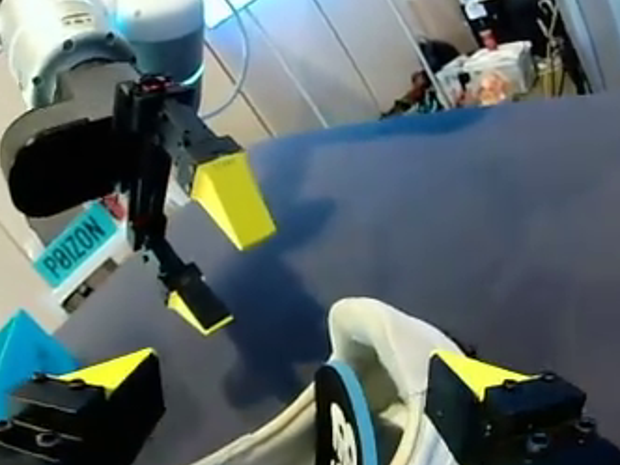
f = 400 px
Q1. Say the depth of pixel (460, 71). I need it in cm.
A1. 223.4

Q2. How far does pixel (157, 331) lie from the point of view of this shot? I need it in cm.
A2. 50.0

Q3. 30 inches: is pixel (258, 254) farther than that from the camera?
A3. no

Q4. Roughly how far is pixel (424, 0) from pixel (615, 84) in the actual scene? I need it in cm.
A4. 247.4

